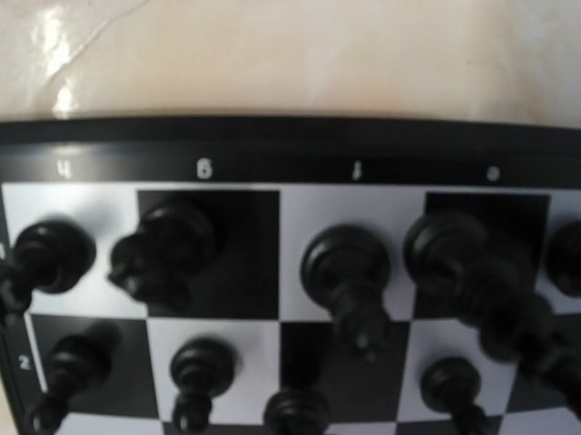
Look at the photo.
Work out how far pixel (99, 344) is from the camera's viewpoint. I need it in centimetres.
10.9 cm
how far is it pixel (572, 178) to pixel (230, 403)
I need it in centimetres.
10.1 cm
what is distance of pixel (230, 403) to the camera
I need it in centimetres.
11.4 cm
Along the viewing direction, how far away is pixel (572, 178)? I need it in centimetres.
9.9 cm
Along the viewing direction, how far away is pixel (553, 301)? I need it in centimetres.
10.7 cm
